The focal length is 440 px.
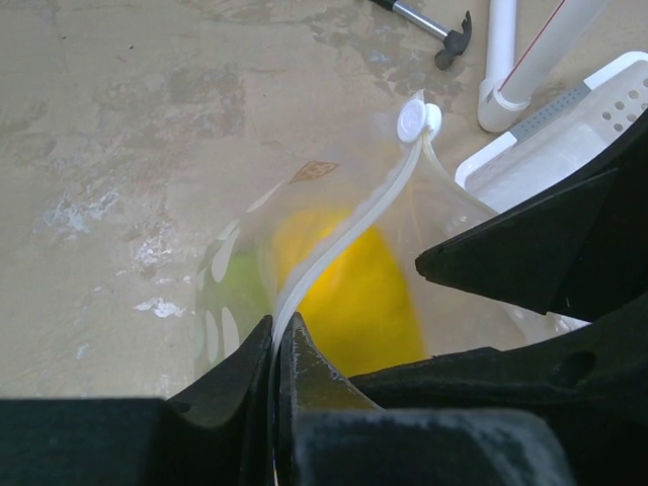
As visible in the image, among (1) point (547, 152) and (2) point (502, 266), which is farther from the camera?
(1) point (547, 152)

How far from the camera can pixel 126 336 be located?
35.1cm

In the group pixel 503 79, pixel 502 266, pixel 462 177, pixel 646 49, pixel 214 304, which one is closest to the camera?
pixel 502 266

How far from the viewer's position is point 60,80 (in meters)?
0.412

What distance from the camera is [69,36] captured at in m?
0.426

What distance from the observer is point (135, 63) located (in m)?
0.423

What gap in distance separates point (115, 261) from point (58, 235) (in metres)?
0.058

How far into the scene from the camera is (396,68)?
1.445ft

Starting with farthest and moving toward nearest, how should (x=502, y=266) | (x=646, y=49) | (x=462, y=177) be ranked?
(x=646, y=49), (x=462, y=177), (x=502, y=266)

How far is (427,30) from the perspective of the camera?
1.479 ft

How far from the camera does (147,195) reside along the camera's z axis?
38.6 centimetres

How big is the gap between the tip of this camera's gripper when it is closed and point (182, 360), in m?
0.236

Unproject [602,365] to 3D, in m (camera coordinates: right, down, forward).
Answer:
(0.047, 0.021, 0.075)

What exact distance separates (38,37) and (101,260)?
0.248 metres

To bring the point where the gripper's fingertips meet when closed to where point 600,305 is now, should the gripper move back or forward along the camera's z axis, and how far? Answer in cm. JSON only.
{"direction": "forward", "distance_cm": 2.1}

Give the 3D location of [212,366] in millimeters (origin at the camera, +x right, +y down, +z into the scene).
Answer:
(-91, 100, 348)

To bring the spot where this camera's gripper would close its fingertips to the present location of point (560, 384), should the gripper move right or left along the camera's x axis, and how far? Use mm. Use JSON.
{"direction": "right", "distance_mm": 57}

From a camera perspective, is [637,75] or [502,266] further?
[637,75]

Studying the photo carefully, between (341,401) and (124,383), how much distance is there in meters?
0.322

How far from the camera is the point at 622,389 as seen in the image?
0.071m

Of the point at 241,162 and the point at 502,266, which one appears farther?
the point at 241,162

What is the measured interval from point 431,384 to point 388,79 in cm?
38.7

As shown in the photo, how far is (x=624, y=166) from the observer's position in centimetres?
14.4

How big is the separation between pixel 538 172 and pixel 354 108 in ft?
0.601

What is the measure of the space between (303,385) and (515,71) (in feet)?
1.161

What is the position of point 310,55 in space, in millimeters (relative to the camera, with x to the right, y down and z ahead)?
(-14, -189, 439)

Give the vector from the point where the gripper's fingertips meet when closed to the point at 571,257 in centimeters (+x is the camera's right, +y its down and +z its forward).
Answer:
(10.6, -2.0, 1.7)
